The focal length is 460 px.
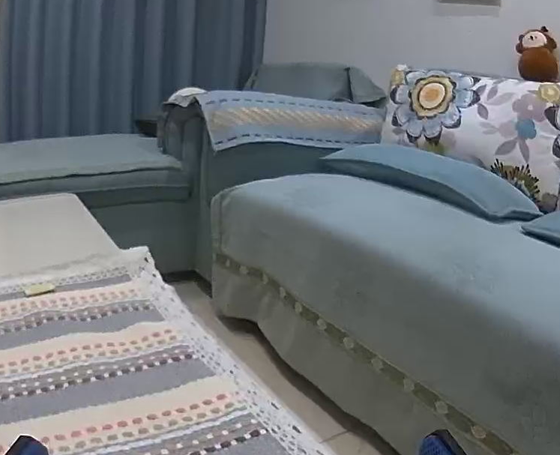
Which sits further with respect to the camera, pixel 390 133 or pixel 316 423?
pixel 390 133

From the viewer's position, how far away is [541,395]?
553mm

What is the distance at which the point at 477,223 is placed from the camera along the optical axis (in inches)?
37.70

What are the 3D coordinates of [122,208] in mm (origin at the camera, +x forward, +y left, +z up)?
(1332, 468, 68)

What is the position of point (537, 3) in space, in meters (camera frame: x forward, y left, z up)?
(1.283, -0.893, 0.813)

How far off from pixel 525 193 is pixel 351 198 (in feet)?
1.626

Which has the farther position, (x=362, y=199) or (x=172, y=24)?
(x=172, y=24)

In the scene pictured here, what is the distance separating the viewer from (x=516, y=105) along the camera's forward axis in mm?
1151

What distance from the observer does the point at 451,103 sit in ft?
4.295

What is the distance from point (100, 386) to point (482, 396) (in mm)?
563

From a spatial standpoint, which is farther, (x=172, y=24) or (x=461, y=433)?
(x=172, y=24)

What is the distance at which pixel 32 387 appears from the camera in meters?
0.345

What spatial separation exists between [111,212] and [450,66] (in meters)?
1.338

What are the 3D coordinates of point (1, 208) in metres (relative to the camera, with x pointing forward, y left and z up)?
(0.954, 0.651, 0.069)

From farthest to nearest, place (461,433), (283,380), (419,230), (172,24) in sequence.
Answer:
(172,24), (283,380), (419,230), (461,433)

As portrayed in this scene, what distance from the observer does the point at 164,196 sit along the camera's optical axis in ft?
4.607

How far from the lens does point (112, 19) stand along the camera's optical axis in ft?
6.898

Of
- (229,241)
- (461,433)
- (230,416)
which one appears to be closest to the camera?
(230,416)

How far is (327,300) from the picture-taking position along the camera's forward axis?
937 millimetres

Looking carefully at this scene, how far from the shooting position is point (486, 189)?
1.069 m

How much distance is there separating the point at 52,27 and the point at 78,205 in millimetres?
1486

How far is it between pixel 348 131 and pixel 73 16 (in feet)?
5.008

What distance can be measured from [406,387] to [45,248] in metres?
0.680
